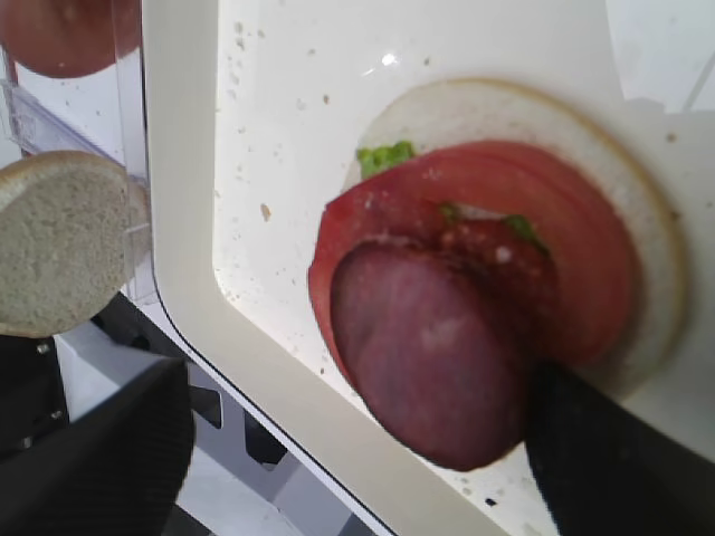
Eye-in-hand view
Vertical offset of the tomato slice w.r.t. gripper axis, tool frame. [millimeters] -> Up by 38 millimeters.
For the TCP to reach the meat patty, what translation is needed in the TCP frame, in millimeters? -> Right by 15 millimeters, up by 10 millimeters, forward by 1 millimeter.
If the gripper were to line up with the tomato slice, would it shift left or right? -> Right.
